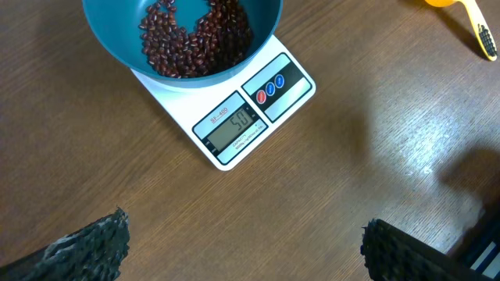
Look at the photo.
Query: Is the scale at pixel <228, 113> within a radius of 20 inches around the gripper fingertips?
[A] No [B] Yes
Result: B
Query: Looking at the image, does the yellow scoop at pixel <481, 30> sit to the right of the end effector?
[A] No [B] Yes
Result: B
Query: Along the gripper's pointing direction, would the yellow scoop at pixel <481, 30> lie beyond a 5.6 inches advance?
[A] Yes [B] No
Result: A
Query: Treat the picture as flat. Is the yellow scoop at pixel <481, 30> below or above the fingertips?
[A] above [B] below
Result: A
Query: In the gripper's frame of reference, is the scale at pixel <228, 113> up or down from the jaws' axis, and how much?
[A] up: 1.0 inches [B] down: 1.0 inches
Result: B
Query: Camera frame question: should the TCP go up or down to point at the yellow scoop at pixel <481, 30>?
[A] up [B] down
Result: A
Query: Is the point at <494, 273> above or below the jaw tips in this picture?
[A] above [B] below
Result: B
